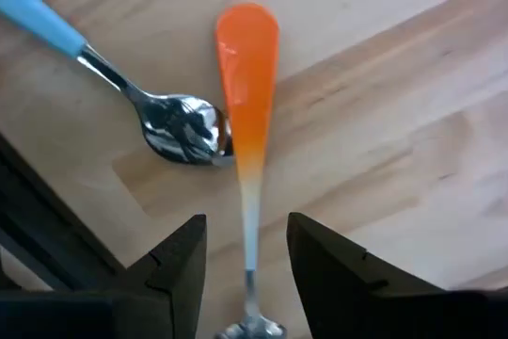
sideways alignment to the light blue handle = Left: 2.7 inches.
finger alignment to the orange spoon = Left: 0.0 inches and up: 2.6 inches.
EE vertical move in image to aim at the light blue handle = Up.
